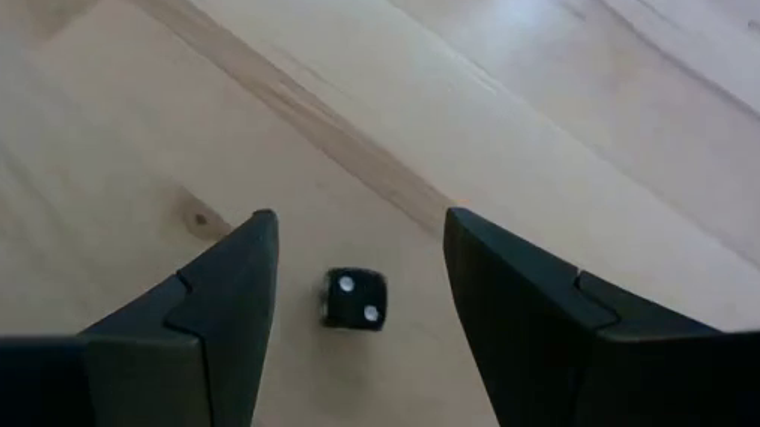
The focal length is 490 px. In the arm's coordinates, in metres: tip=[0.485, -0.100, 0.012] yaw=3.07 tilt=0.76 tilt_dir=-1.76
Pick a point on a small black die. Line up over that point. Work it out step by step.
Small black die: pixel (356, 298)
Where the gripper would land: (359, 254)
Offset right in the image ≈ -0.003 m
Offset up in the image ≈ -0.012 m
Image right, in the arm's axes = (cos(yaw), sin(yaw)) = (cos(3.07), sin(3.07)) = (-0.997, 0.072)
Image up, in the arm's axes = (-sin(yaw), cos(yaw)) = (-0.072, -0.997)
Move = offset right × image right + offset up × image up = -0.003 × (-0.997, 0.072) + (-0.012) × (-0.072, -0.997) = (0.004, 0.012) m
New position = tip + move = (0.485, -0.100) + (0.004, 0.012) = (0.489, -0.088) m
Length of the move = √(0.004² + 0.012²) = 0.013 m
Lined up before the move (within 0.02 m)? 0.013 < 0.02, so yes
